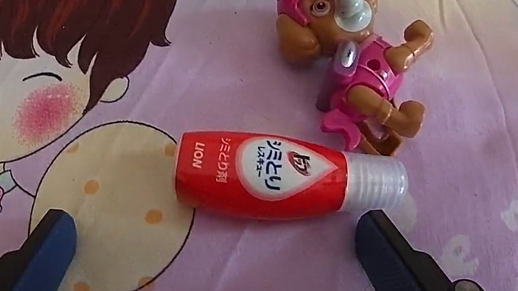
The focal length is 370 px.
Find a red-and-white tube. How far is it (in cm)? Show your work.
Pixel: (226, 172)
Endpoints: (288, 218), (294, 139)
Size in the image = √((294 - 288)² + (218 - 139)²) = 79 px
Physical size ≈ 2.4 cm
Depth = focal length × physical size / size in the image = 370 × 2.4 / 79 = 11.2 cm
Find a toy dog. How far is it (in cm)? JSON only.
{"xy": [326, 14], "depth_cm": 12.7}
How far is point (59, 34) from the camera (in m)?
0.159
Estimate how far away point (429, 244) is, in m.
0.104
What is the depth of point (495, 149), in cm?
12.1
